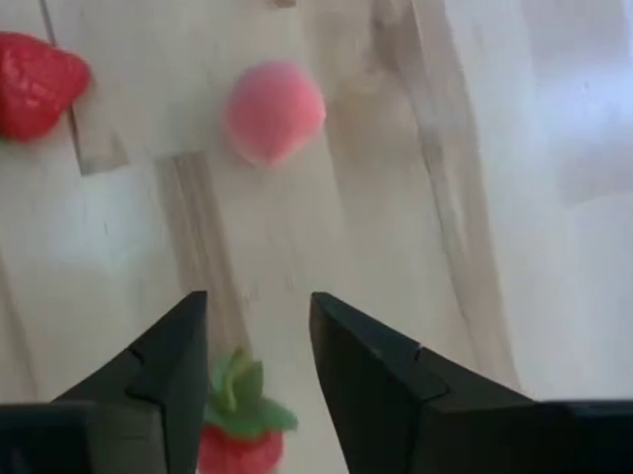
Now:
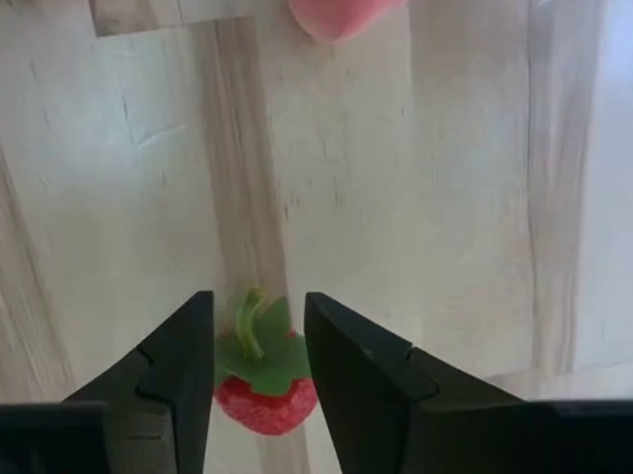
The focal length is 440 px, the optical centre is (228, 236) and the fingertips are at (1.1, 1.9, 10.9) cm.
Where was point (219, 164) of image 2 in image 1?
[186, 265]
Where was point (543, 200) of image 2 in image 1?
[463, 269]
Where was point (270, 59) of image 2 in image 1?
[221, 182]
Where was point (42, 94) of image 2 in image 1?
[39, 225]
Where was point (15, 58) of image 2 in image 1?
[18, 198]
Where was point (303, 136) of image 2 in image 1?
[254, 237]
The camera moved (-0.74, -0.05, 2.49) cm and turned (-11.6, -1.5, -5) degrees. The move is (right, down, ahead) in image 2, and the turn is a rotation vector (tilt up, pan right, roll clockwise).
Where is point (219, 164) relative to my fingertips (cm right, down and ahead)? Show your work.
Match in image 1: (186, 265)
Lens distortion: small
Without the rotation = (186, 265) rotated by (11.6, 1.5, 5) degrees = (199, 172)
Parallax in x = 199 - 219 = -20 px
Pixels from centre = 199 - 228 = -29 px
Depth = (focal length · move right - pixels from centre · move ahead) / parallax = (440 · (-0.74) - (-29) · 2.49) / (-20) = (-325.6 - (-72.21)) / (-20) = -253.39 / (-20) = 12.7 cm
Right of the camera = (x - centre x) · depth / focal length = (219 - 228) · 12.7 / 440 = -0.3 cm
Down from the camera = (y - centre y) · depth / focal length = (164 - 236) · 12.7 / 440 = -2.1 cm
From the fingertips = (right, down, depth) - fingertips = (-0.3, -2.1, 12.7) - (1.1, 1.9, 10.9) = (-1.4, -4.0, 1.8) cm
Would the fingertips close on that exact spot? no
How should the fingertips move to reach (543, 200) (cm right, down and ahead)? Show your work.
Match in image 1: (463, 269)
Lens distortion: small
Without the rotation = (463, 269) rotated by (11.6, 1.5, 5) degrees = (478, 201)
Parallax in x = 478 - 543 = -65 px
Pixels from centre = 478 - 228 = 250 px
Depth = (focal length · move right - pixels from centre · move ahead) / parallax = (440 · (-0.74) - 250 · 2.49) / (-65) = (-325.6 - 622.5) / (-65) = -948.1 / (-65) = 14.6 cm
Right of the camera = (x - centre x) · depth / focal length = (543 - 228) · 14.6 / 440 = 10.5 cm
Down from the camera = (y - centre y) · depth / focal length = (200 - 236) · 14.6 / 440 = -1.2 cm
From the fingertips = (right, down, depth) - fingertips = (10.5, -1.2, 14.6) - (1.1, 1.9, 10.9) = (9.4, -3.1, 3.7) cm
Would the fingertips close on that exact spot? no
